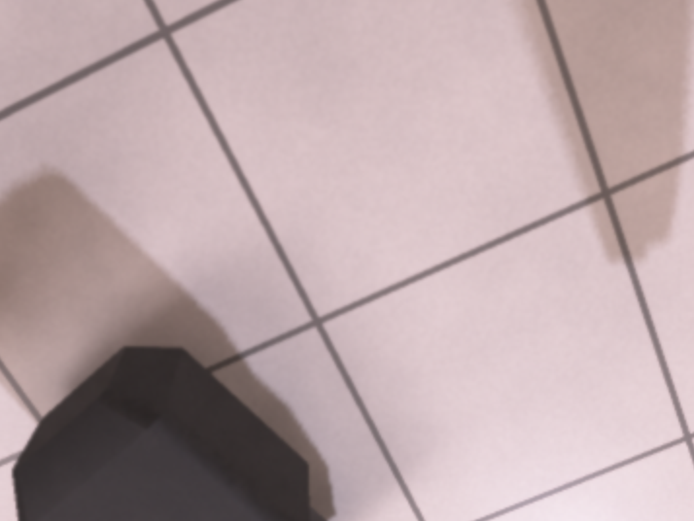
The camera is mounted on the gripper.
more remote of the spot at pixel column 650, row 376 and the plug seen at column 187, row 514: the spot at pixel column 650, row 376
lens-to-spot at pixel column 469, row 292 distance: 4.2 inches
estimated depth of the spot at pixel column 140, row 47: 3.7 inches
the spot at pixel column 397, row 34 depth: 3.7 inches
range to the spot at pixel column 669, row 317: 4.3 inches
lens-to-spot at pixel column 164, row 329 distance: 4.2 inches
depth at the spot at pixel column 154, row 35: 3.6 inches
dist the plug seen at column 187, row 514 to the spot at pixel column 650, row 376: 2.7 inches
